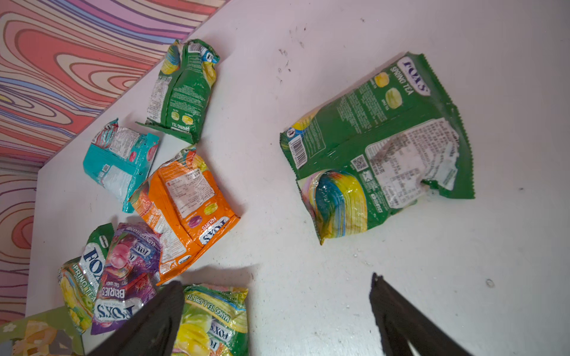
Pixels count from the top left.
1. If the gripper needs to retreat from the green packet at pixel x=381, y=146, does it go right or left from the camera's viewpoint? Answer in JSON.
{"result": "left"}
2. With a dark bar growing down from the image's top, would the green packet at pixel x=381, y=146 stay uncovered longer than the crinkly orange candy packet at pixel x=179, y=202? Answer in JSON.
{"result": "no"}
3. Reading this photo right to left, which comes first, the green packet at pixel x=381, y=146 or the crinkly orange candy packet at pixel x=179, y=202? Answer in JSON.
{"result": "the green packet"}
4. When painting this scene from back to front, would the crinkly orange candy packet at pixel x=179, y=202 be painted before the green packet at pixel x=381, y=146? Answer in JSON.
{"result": "yes"}
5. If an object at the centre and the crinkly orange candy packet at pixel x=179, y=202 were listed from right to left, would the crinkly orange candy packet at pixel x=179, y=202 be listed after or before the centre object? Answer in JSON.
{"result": "after"}
